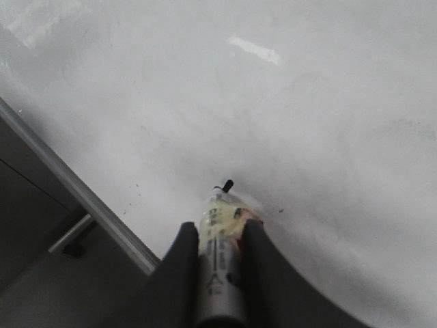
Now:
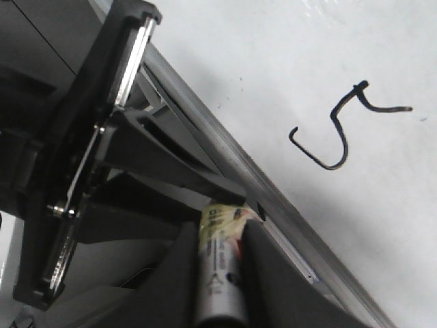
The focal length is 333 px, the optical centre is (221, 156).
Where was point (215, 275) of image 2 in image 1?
moved
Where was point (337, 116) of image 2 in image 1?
hidden
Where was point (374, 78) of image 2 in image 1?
[235, 176]
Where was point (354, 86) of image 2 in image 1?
[223, 185]
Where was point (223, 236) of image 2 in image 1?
moved
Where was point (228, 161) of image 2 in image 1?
[140, 266]
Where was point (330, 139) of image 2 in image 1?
hidden
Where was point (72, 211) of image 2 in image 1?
out of view
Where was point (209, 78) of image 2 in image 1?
[112, 187]
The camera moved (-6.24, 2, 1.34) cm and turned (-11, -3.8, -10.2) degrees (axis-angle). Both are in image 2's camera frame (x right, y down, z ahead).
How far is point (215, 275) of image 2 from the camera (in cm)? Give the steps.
Same point in image 1: it moved, so can't triangulate
Estimated depth ≈ 8.9 cm
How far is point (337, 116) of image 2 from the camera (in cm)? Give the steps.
Same point in image 1: hidden, so can't triangulate
Estimated depth ≈ 20.8 cm
